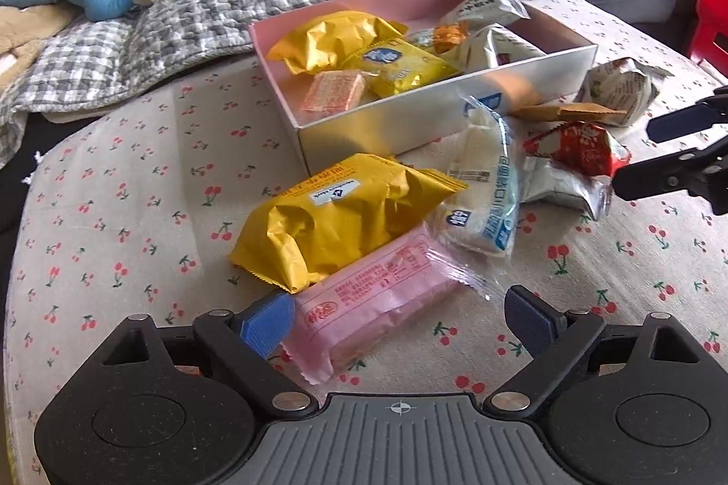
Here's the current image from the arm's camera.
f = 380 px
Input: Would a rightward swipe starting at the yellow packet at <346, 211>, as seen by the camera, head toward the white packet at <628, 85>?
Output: Yes
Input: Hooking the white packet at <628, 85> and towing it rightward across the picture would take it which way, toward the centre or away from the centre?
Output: Away from the centre
